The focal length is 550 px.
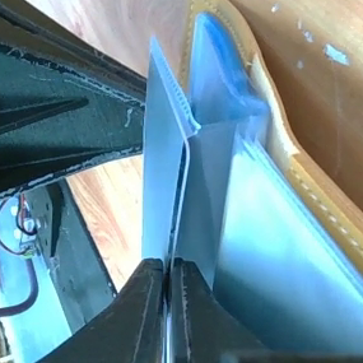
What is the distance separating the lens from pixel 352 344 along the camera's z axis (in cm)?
10.6

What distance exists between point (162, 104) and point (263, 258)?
0.167 ft

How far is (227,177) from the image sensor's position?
5.23 inches

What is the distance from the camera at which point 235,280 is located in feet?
0.453

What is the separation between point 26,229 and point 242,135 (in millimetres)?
370

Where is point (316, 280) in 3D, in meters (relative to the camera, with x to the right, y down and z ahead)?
(0.028, 0.020, 0.112)

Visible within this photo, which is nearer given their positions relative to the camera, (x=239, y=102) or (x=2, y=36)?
(x=239, y=102)

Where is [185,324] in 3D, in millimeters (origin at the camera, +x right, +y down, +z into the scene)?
(1, 25, 95)

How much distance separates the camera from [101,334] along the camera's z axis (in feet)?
0.295

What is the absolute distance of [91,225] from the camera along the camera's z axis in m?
0.347

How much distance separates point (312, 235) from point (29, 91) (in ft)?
0.344

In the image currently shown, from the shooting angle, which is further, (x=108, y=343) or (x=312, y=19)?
(x=312, y=19)

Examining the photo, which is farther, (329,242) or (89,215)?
(89,215)

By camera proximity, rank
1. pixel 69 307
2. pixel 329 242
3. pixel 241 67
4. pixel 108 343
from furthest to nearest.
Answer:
pixel 69 307
pixel 241 67
pixel 329 242
pixel 108 343

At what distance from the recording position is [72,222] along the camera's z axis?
0.376m

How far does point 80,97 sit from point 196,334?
0.106m

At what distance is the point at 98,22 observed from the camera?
0.271m

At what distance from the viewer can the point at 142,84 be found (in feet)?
0.586

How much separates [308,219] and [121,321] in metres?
0.043

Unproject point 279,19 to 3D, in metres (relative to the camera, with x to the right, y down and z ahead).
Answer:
(0.026, -0.043, 0.149)

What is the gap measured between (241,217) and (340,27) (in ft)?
0.163

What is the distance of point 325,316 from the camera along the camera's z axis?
0.111m

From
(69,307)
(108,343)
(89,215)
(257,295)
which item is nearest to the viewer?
(108,343)
